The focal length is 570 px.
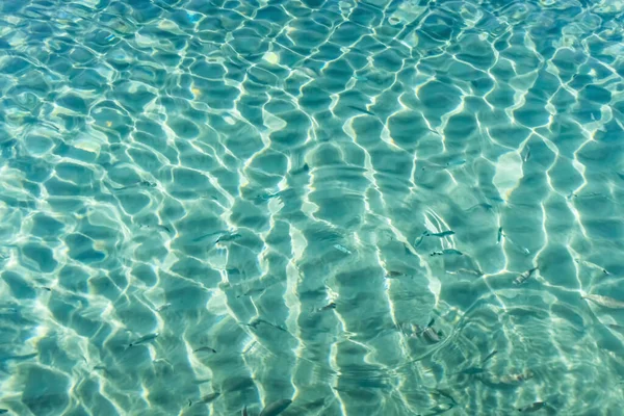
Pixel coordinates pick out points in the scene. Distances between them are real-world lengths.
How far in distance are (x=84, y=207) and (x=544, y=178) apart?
12.7ft

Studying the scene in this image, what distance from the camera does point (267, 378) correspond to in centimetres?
364

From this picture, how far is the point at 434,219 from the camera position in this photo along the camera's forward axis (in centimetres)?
459

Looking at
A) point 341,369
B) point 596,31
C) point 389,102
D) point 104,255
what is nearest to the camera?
point 341,369

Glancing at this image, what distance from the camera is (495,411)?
3434mm

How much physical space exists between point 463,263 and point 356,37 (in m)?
3.35

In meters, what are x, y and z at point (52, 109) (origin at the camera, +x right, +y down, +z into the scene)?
(-2.61, -0.99, 5.72)

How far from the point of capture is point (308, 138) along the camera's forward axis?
17.3ft

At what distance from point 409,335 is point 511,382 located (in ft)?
2.29

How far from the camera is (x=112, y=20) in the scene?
698 cm

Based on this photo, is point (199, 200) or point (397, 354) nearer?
point (397, 354)

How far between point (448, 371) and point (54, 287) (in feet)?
9.39

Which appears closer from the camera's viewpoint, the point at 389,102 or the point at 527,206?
the point at 527,206

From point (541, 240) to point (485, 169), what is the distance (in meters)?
0.86

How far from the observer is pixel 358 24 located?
6762 millimetres

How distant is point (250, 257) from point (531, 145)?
2.73m

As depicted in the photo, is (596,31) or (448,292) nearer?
(448,292)

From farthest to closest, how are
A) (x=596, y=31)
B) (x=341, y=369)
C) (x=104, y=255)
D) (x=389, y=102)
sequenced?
(x=596, y=31) > (x=389, y=102) > (x=104, y=255) > (x=341, y=369)

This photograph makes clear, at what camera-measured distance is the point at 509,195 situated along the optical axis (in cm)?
470

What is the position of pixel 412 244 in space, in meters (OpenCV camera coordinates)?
(0.78, 0.29, 4.42)

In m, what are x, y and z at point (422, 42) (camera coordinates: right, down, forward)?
(1.26, -1.88, 6.44)

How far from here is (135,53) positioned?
21.1 feet

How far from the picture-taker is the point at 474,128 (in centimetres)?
529
